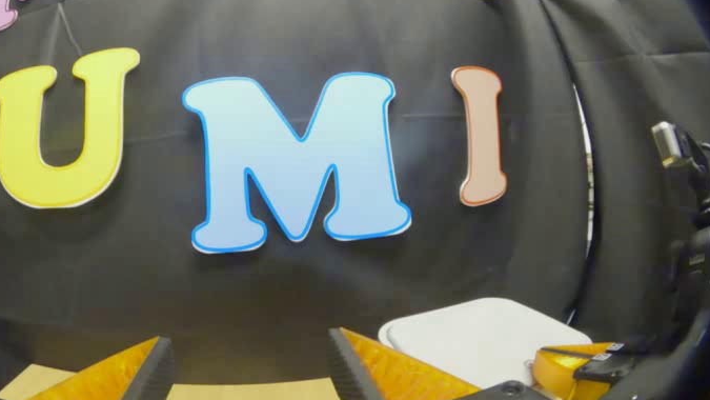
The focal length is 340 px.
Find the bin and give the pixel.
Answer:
[470,333]

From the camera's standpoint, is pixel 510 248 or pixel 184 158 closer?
pixel 184 158

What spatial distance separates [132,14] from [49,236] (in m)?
0.57

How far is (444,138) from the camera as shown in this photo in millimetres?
649

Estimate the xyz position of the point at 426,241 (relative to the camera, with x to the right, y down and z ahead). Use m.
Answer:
(0.142, 0.089, 0.643)

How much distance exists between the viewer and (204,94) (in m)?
0.53

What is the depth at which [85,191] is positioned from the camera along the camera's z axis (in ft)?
1.55

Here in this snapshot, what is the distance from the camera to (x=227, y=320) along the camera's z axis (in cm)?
60.0

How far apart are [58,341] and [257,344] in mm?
476

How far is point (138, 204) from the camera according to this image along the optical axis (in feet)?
1.72

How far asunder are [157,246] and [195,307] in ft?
0.53

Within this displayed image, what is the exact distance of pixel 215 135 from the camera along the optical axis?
0.54 m

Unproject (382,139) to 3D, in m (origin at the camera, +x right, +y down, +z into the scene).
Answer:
(0.054, -0.125, 0.619)

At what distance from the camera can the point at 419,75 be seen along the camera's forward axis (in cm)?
63.7

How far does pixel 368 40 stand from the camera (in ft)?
1.99

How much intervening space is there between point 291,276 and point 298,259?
40 millimetres
